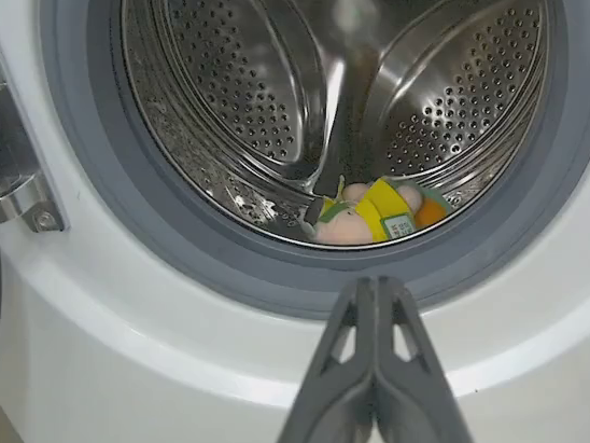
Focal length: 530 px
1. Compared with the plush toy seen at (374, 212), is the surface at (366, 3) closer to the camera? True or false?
false
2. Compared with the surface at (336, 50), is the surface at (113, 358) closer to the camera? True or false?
true
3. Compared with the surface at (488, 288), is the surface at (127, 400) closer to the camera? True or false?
false
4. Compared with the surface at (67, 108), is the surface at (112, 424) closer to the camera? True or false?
false
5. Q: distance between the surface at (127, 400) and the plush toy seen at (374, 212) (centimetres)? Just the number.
28.3
